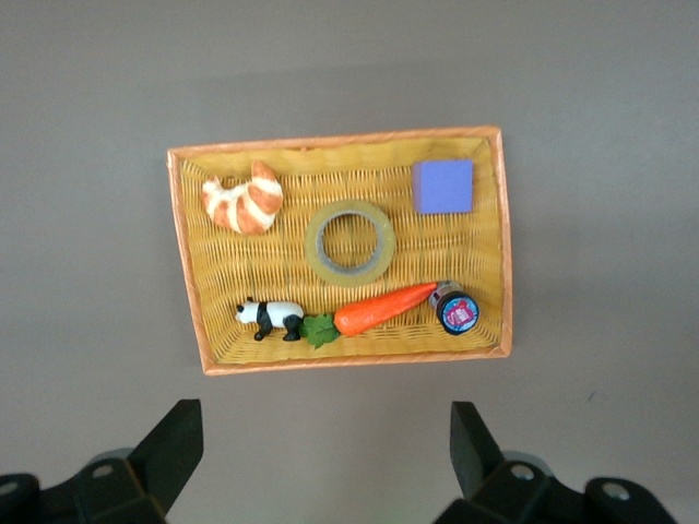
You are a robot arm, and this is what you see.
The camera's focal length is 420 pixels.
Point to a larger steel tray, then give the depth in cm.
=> I'd need a view that shows the larger steel tray, and this one doesn't.
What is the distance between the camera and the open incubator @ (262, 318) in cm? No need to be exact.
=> No open incubator in view, so I can't say.
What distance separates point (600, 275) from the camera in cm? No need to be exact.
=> Its depth is about 58 cm.
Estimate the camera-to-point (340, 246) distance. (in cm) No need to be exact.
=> Somewhere near 57 cm.
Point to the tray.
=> (398, 249)
